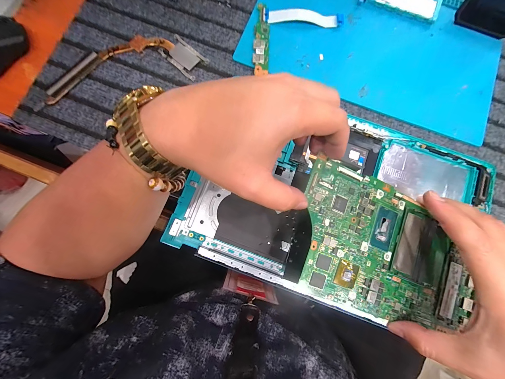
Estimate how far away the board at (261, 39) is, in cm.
29.6
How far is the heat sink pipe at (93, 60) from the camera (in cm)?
28.7
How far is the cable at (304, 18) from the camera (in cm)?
30.5
